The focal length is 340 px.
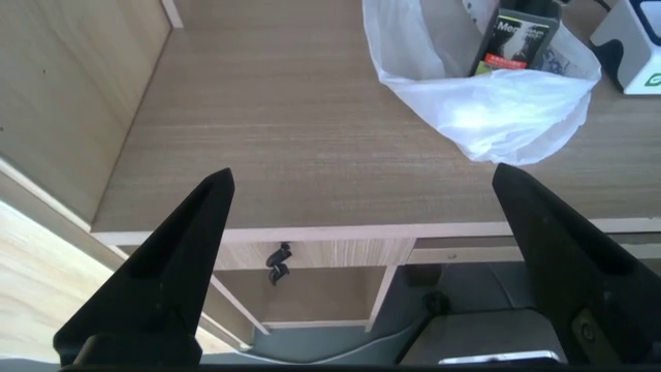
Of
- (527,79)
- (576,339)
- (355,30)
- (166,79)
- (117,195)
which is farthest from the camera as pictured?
(355,30)

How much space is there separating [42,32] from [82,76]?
4.5cm

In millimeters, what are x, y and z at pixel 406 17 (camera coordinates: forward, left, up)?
(443, -98, 233)

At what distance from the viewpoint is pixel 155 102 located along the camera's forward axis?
39.1cm

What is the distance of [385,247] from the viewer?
0.385 m

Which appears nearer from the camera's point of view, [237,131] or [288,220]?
[288,220]

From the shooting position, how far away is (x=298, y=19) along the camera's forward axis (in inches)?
19.14

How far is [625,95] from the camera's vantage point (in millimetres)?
405

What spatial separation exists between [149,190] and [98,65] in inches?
5.10

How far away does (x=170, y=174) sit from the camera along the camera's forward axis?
336 mm

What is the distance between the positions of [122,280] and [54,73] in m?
0.286

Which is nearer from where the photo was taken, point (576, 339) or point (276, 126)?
point (576, 339)

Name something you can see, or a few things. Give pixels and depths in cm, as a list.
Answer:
- drawer handle (276,262): 34.4 cm

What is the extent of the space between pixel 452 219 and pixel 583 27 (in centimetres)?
38.7

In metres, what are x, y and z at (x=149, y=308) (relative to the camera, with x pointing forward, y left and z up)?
(0.075, 0.040, -0.025)

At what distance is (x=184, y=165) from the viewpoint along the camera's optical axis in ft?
1.121

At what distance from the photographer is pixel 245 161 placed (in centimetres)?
34.4

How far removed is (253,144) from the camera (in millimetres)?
357
